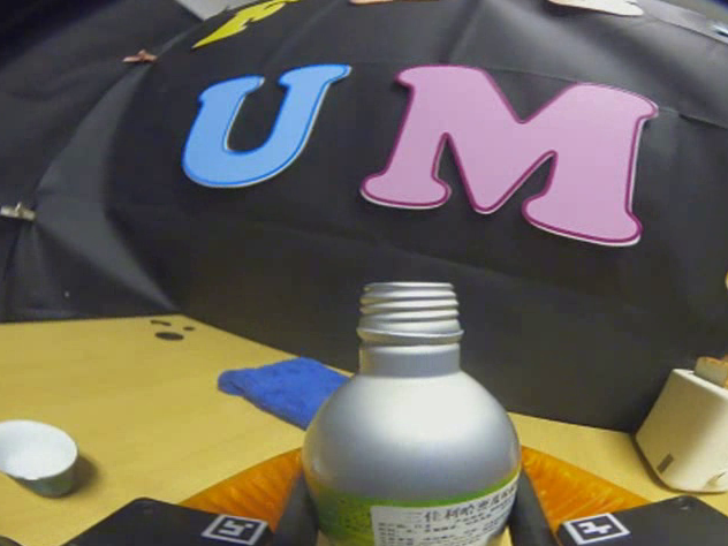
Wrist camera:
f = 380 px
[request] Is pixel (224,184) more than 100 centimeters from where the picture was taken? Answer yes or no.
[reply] no
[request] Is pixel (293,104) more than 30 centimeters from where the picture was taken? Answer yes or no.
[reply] yes
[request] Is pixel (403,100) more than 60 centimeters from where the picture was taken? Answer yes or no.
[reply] no
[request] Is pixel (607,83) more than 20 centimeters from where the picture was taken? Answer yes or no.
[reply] yes
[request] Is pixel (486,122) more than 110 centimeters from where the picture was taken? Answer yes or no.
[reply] no
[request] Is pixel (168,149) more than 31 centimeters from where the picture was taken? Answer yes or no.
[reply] yes
